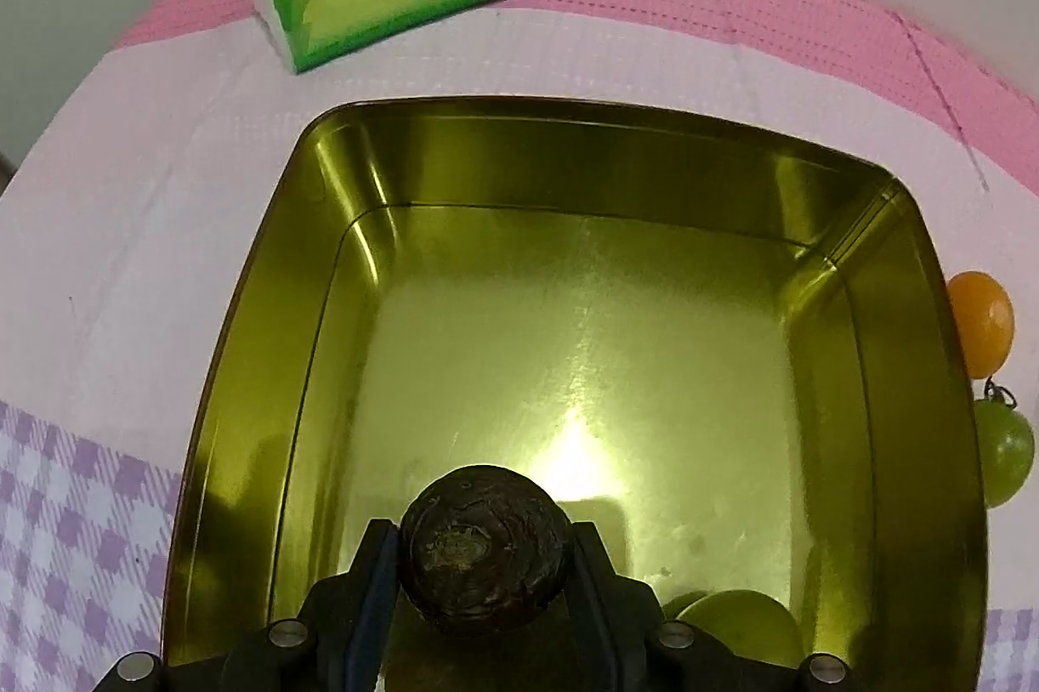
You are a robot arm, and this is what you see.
Can the hand, opened 21 mm, get around the dark wrinkled fruit at (483, 537)? Return a boolean.
False
The green fruit at (747, 622) is how far from the camera in mm? Tell me briefly.
The green fruit at (747, 622) sits 92 mm from the camera.
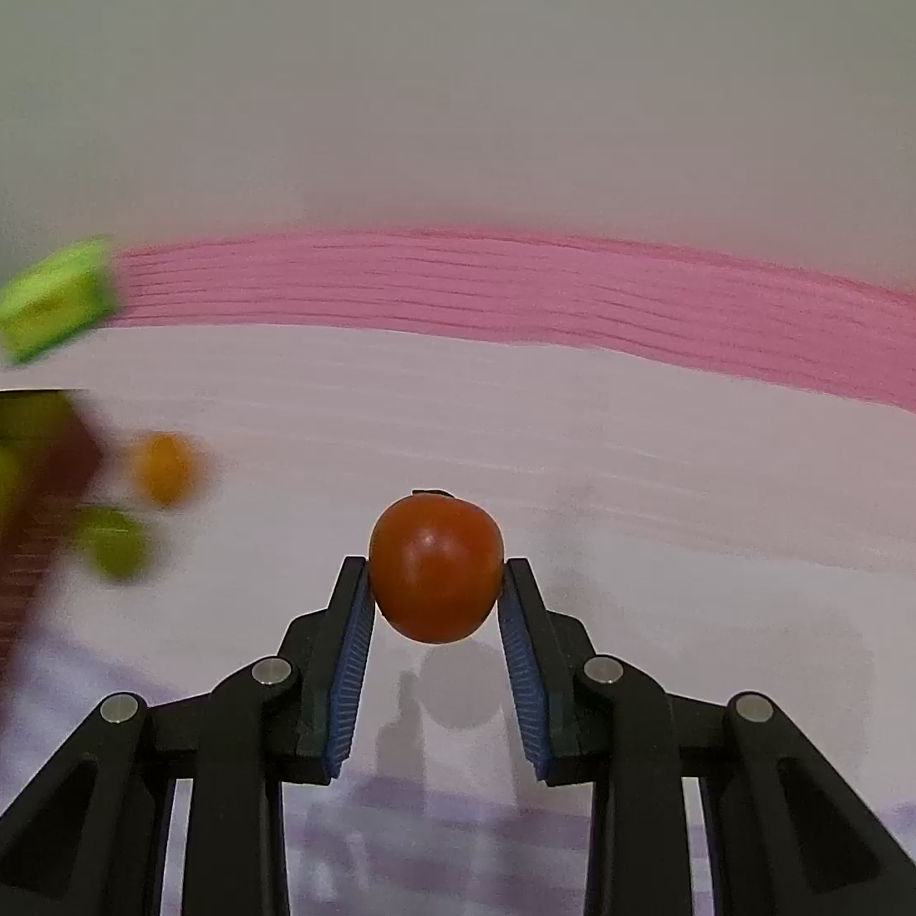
Can the hand, opened 50 mm, get around the red tomato at (435, 553)? Return a boolean.
True
The red tomato at (435, 553) is how far from the camera in mm? Tell me briefly.
The red tomato at (435, 553) sits 105 mm from the camera.
